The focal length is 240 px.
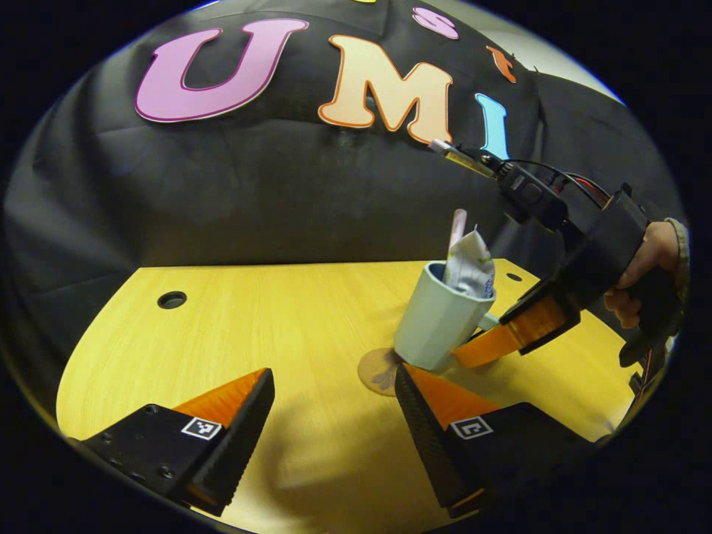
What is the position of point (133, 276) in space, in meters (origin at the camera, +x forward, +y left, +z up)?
(0.310, 0.431, -0.017)

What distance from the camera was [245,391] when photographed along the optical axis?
0.101 metres

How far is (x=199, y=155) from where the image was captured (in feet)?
0.993

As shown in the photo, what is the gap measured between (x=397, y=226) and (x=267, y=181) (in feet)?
1.017

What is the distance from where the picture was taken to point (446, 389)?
10.7 cm

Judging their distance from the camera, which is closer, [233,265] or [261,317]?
[261,317]

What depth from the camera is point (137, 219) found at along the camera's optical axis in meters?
0.297

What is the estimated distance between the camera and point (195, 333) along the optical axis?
24.1 centimetres

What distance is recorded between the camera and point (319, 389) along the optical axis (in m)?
0.213

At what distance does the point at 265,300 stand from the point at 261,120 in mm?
355

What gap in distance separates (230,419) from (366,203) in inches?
18.79

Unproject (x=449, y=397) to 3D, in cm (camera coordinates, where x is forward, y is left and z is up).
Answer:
(9.7, -4.9, -7.5)

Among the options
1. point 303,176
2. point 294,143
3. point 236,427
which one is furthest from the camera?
point 303,176

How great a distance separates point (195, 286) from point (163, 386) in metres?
0.227

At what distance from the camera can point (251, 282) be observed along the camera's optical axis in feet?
1.271

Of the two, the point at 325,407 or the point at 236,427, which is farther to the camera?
the point at 325,407

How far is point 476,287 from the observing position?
20.4cm

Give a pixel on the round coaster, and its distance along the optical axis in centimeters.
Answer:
(379,371), 24.8 centimeters

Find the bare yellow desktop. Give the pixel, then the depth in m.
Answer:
(277, 319), 0.309 m
